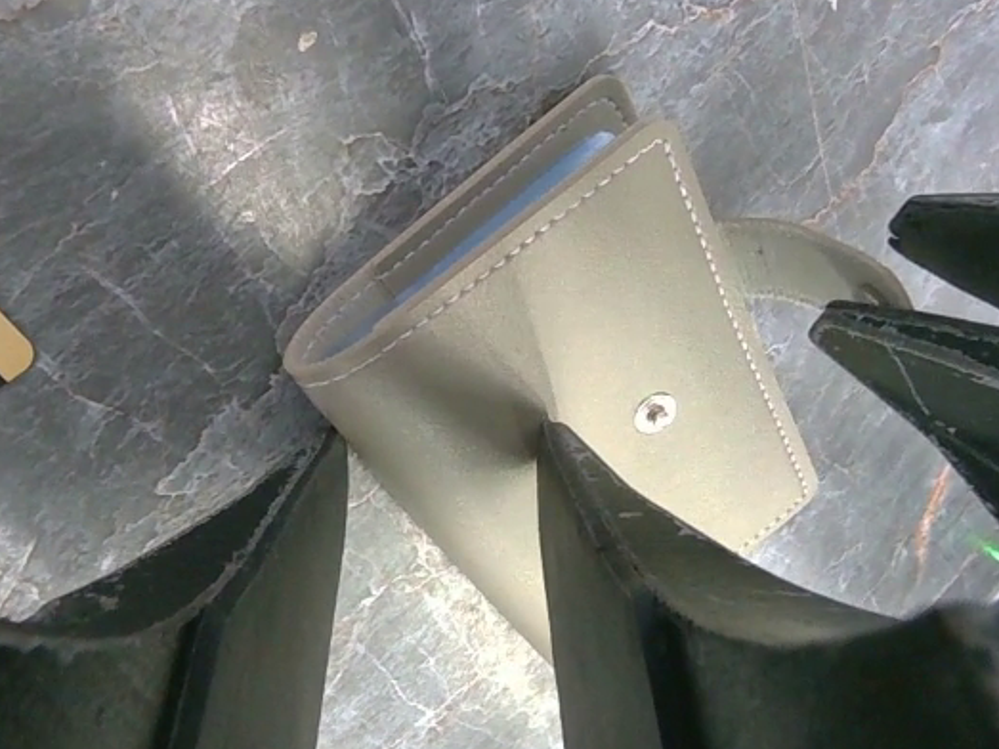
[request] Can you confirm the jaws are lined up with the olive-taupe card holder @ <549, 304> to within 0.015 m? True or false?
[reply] false
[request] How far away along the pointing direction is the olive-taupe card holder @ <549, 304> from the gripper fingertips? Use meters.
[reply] Close to 0.010 m.
